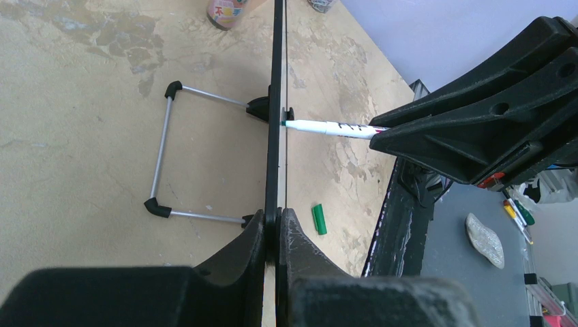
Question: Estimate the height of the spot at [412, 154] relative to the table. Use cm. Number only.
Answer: 19.5

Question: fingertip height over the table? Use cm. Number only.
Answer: 17.6

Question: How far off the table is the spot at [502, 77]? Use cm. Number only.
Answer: 26.2

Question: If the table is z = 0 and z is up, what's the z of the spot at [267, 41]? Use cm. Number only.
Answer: 0.0

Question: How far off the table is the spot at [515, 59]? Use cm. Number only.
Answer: 27.3

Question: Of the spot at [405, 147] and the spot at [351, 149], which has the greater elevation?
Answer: spot at [405, 147]

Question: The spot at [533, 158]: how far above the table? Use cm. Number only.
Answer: 25.5

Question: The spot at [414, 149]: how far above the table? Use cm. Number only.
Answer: 19.9

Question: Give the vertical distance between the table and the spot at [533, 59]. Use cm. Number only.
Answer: 27.9

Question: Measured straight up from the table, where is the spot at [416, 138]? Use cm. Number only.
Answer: 20.7

